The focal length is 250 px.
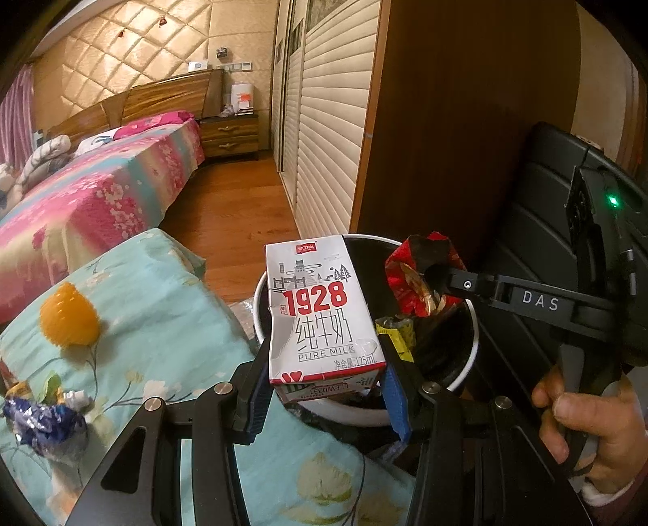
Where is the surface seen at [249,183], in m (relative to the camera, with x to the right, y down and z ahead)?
(-0.532, -0.642, 1.565)

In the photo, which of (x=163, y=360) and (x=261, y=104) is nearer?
(x=163, y=360)

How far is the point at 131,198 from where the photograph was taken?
0.665 metres

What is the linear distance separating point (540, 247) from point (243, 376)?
0.537 meters

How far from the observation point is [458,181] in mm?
382

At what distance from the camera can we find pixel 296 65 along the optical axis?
869 millimetres

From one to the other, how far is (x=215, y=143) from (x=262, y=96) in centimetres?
60.6

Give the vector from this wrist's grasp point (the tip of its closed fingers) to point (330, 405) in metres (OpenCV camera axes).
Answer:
(0.002, 0.043, 0.011)

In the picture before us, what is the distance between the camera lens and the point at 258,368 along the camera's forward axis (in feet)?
0.288

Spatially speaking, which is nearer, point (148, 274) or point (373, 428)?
point (373, 428)

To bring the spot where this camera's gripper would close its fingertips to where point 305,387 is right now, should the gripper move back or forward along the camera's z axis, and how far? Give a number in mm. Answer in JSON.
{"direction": "back", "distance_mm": 39}

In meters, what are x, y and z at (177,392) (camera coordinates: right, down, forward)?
(-0.117, 0.089, 0.158)

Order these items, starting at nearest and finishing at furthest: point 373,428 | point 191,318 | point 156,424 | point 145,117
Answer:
point 156,424, point 373,428, point 191,318, point 145,117

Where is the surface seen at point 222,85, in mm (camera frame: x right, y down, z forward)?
(-890, -1624, 1516)

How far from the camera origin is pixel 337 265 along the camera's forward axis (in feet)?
0.399

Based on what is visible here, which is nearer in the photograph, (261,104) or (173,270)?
(173,270)

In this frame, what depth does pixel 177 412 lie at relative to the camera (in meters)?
0.065

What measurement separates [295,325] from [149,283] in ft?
0.748

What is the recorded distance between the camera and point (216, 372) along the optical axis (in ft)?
0.581

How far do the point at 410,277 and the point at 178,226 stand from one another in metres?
1.323

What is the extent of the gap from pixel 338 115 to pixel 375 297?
464mm

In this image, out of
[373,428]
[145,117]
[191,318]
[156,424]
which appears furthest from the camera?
[145,117]

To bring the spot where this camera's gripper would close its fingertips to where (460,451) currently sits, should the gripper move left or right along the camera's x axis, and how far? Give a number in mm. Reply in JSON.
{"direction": "right", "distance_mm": 34}

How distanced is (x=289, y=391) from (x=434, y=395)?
55 mm

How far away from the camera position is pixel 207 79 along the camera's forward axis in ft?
4.664

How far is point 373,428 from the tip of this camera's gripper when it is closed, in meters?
0.081

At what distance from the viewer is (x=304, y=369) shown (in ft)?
0.297
